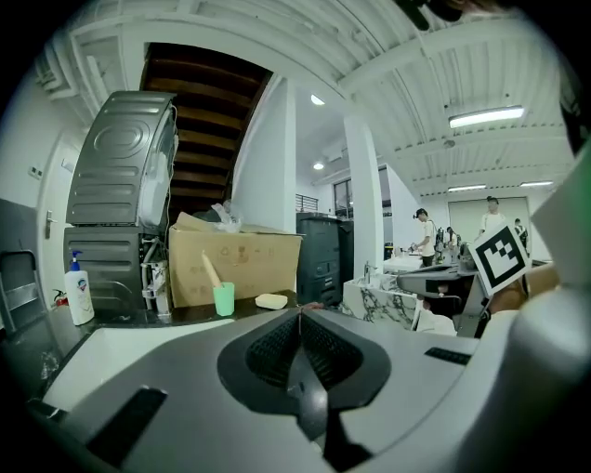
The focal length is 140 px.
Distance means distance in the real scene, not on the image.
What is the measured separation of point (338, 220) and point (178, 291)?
1.293m

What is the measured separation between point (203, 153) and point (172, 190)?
2.283 feet

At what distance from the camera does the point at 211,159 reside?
61.51 inches

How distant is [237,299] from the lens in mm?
506

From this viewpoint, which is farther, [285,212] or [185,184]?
[185,184]

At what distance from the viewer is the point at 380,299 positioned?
2.213 ft

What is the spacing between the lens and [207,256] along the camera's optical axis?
1.431 ft

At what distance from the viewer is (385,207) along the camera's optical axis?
203.23 inches

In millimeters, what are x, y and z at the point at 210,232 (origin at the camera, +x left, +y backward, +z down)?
(292, -442, -13)

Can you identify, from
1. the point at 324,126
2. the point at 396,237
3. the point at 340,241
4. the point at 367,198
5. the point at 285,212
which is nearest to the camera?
the point at 285,212

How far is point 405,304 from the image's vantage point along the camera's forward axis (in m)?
0.563

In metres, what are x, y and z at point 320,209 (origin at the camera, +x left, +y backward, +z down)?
(-1.096, -6.151, -1.206)

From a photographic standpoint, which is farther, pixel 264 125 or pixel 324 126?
pixel 324 126

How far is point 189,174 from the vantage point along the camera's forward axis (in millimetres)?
1566

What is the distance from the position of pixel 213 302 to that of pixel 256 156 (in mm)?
1444

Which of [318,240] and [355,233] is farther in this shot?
[355,233]

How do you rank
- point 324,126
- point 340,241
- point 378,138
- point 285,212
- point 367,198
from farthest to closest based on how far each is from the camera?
point 324,126 → point 378,138 → point 340,241 → point 367,198 → point 285,212

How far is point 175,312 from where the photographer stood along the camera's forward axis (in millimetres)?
344

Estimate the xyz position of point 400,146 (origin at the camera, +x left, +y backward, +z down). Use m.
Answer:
(-1.995, -2.030, -1.731)

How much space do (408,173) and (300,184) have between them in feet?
13.183

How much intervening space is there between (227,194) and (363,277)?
217.7cm

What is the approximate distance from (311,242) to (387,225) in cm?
536.9

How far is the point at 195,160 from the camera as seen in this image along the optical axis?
56.72 inches
